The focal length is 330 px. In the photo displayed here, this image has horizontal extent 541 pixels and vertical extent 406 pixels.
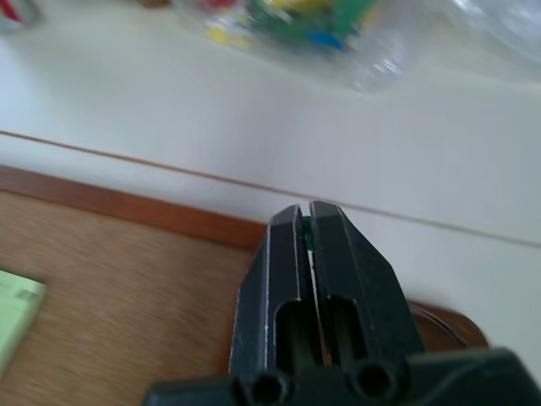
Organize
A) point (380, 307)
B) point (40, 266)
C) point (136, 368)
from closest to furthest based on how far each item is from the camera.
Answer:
point (380, 307) < point (136, 368) < point (40, 266)

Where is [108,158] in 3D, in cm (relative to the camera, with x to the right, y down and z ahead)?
(-10.8, -3.0, 22.7)

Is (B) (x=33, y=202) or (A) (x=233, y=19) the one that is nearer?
(B) (x=33, y=202)

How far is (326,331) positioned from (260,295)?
1.5cm

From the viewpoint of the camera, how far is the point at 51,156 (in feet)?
0.739

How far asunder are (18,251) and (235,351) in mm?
175

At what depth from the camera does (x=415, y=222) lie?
214mm

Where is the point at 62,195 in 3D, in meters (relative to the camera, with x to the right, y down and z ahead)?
(-0.122, -0.004, 0.198)

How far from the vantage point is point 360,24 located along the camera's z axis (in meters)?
0.256

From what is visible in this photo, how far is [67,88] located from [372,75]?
0.245m

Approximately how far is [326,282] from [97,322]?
0.143 metres

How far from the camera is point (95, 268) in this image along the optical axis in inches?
6.98

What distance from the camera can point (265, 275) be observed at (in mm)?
71

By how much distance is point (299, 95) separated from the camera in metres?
0.270

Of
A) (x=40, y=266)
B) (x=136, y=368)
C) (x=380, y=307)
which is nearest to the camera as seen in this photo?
(x=380, y=307)

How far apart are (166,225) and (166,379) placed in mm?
80

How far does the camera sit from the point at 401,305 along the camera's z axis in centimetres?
6.3

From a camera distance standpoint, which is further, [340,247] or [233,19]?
[233,19]

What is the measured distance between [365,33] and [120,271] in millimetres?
243

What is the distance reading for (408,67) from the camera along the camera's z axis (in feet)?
0.903

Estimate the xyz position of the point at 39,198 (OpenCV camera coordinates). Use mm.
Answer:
(-136, -2, 197)

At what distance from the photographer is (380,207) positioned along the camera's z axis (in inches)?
8.60

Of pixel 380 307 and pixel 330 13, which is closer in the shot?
pixel 380 307
